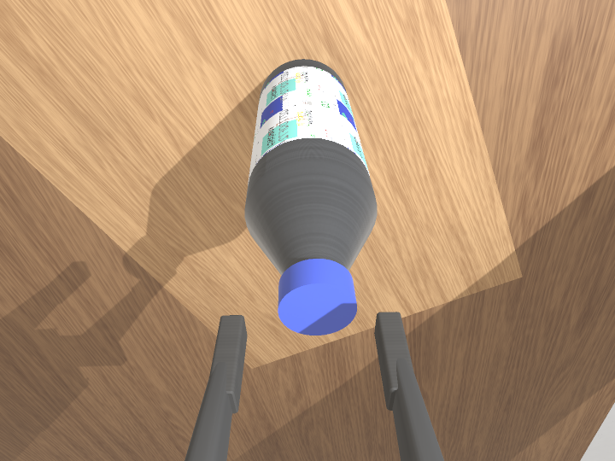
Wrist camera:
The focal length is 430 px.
So how much further back is point 567,358 than the bottle located at 309,195, then? Give it in inches. Round it. Say it as you would aloud.

Fourteen inches

So how much further back is point 164,211 than point 243,82, then? Give it in inches. Round it. Say it as you would aloud.

Three inches

So how much further back is point 189,312 than point 289,3, then? Give it in inches. Round it. Say it as you would aloud.

Seven inches

So how much further back is point 243,288 than point 325,275, then? Give it in inches. Round it. Say it as you would aloud.

Eleven inches

